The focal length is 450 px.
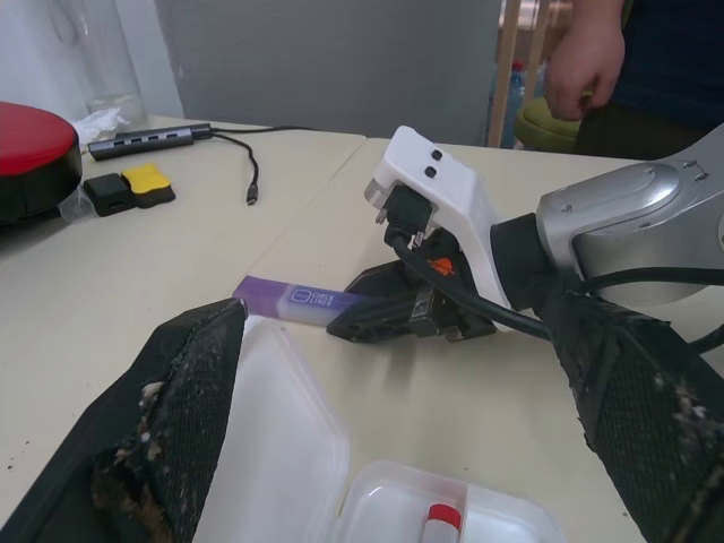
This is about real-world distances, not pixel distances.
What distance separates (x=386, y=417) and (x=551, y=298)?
158 mm

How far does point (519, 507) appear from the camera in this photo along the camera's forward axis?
196mm

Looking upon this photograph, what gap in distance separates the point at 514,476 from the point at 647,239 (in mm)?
122

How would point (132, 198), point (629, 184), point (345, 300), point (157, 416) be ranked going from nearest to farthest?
point (157, 416)
point (629, 184)
point (345, 300)
point (132, 198)

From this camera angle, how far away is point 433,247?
228 millimetres

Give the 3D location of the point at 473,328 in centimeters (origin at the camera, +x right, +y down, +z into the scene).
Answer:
(5.8, 2.8, 23.1)

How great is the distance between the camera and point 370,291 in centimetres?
28.7

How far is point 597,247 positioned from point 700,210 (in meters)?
0.039

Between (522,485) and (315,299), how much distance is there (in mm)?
168

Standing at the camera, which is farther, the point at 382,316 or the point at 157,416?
the point at 382,316

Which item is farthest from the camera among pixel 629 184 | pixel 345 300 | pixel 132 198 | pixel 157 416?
pixel 132 198

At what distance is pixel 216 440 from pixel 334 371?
0.182 meters

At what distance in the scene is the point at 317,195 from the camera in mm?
448

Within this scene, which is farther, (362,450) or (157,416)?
(362,450)

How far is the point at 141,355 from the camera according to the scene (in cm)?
7.0

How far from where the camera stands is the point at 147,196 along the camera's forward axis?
0.435m

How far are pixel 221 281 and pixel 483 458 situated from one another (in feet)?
0.724

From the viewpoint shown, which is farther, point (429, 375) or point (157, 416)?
point (429, 375)

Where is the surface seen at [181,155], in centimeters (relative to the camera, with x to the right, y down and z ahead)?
(-21.9, -14.5, 54.2)

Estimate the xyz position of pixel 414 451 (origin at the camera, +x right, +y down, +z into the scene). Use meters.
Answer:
(0.026, 0.088, 0.221)

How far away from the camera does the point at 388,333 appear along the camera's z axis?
0.263 metres

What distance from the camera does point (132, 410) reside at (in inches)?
2.35

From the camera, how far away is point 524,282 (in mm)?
208
